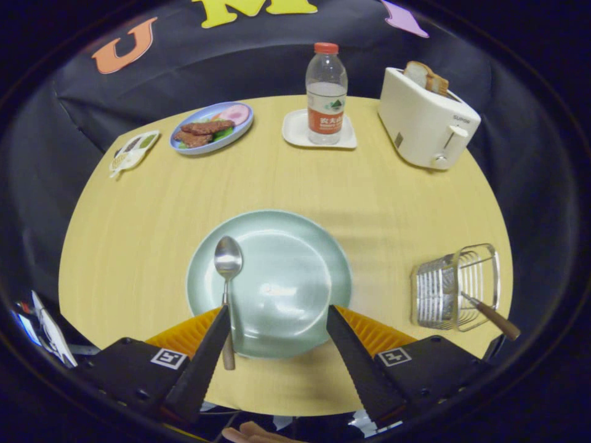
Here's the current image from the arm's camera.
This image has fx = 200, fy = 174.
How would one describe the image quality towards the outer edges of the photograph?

The outer edges are darkened and curved by the wide-angle lens.

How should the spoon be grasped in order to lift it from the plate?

It should be grasped by its handle and lifted gently so that it does not scrape the plate.

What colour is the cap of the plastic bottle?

Red

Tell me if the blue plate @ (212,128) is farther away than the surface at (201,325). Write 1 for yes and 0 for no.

1

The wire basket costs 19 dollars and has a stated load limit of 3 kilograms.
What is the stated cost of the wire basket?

19 dollars

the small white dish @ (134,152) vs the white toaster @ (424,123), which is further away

small white dish

